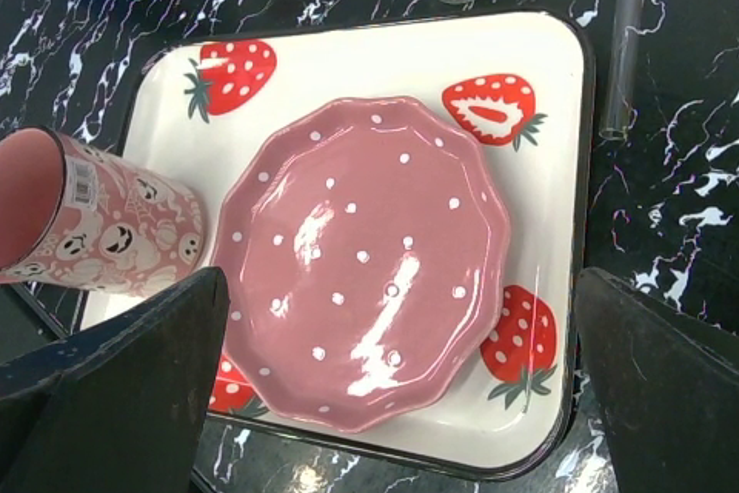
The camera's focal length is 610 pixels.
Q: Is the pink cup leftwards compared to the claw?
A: Yes.
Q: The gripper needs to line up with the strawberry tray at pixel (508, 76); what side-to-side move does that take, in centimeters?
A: Right 6.5 cm.
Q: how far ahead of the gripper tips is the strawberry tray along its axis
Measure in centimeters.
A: 21.2 cm.
